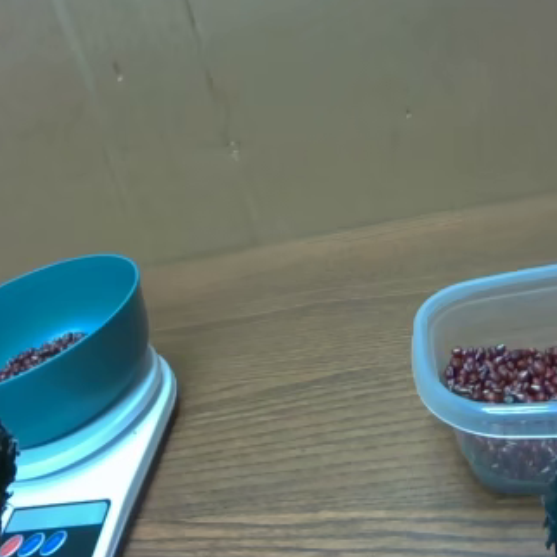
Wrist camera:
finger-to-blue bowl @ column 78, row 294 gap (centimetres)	41.0
